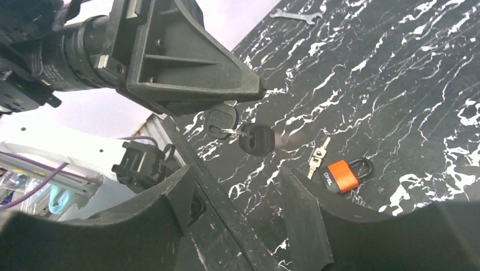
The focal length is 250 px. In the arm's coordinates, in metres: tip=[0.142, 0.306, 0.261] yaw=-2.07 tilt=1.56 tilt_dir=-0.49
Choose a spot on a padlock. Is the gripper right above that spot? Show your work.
Padlock: at (339, 178)
Going straight down, the gripper lands at: (337, 254)
Error right in the picture ≈ 0.033 m
Error up in the picture ≈ 0.091 m
Picture right, in the arm's axes = (cos(yaw), sin(yaw)) = (cos(-2.07), sin(-2.07)) = (-0.479, -0.878)
Picture up, in the arm's axes = (-sin(yaw), cos(yaw)) = (0.878, -0.479)
Move = error right * picture right + error up * picture up = 0.033 * (-0.479, -0.878) + 0.091 * (0.878, -0.479) = (0.064, -0.073) m
Goal = tip + move = (0.142, 0.306) + (0.064, -0.073) = (0.206, 0.233) m
Distance to move = sqrt(0.064^2 + (-0.073)^2) = 0.097 m
Lined up (within 0.02 m)? 0.097 >= 0.02, so no
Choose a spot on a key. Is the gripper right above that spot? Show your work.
Key: at (221, 122)
Going straight down, the gripper lands at: (337, 254)
Error right in the picture ≈ -0.002 m
Error up in the picture ≈ 0.027 m
Picture right, in the arm's axes = (cos(yaw), sin(yaw)) = (cos(-2.07), sin(-2.07)) = (-0.479, -0.878)
Picture up, in the arm's axes = (-sin(yaw), cos(yaw)) = (0.878, -0.479)
Move = error right * picture right + error up * picture up = -0.002 * (-0.479, -0.878) + 0.027 * (0.878, -0.479) = (0.025, -0.011) m
Goal = tip + move = (0.142, 0.306) + (0.025, -0.011) = (0.167, 0.295) m
Distance to move = sqrt(0.025^2 + (-0.011)^2) = 0.027 m
Lined up (within 0.02 m)? 0.027 >= 0.02, so no
